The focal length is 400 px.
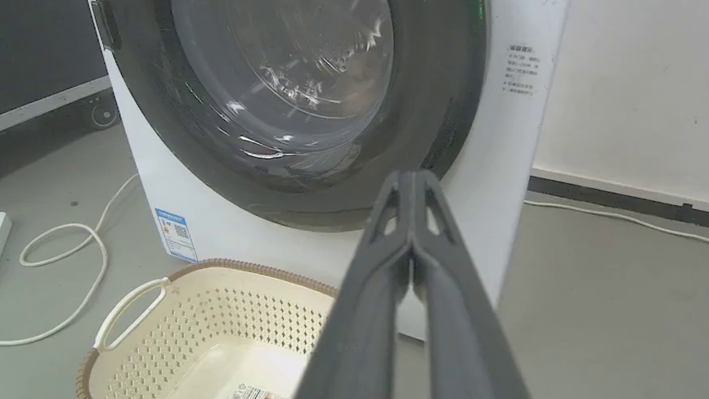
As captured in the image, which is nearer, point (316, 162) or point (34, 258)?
point (316, 162)

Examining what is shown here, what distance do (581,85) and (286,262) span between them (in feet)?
2.355

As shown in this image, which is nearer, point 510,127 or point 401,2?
point 401,2

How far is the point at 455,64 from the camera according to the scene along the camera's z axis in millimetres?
334

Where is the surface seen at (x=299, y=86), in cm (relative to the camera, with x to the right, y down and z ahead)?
(-7.3, -15.0, 52.8)

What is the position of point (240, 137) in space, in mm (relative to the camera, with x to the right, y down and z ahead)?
(-154, -85, 557)

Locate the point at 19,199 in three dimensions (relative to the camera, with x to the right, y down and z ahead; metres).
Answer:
(-0.830, -0.003, 1.063)

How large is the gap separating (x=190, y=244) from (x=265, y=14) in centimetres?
45.5

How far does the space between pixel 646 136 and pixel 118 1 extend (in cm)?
100.1

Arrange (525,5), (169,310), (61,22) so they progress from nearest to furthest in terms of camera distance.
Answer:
1. (525,5)
2. (169,310)
3. (61,22)

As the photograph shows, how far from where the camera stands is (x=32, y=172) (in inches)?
45.91

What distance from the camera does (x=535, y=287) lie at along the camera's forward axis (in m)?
0.763

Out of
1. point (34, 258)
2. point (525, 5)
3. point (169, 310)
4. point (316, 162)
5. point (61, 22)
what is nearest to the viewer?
point (525, 5)

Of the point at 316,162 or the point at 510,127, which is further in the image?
the point at 316,162

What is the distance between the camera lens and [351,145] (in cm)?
45.7

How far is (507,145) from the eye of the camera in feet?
1.325

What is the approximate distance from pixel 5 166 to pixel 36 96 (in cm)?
24.5

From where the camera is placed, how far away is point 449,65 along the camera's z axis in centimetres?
33.8

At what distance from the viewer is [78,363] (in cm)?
68.0

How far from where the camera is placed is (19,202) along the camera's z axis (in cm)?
105.2

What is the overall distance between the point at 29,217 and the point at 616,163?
4.534 ft

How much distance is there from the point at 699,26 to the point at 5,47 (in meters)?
1.557

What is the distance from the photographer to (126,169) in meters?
1.162
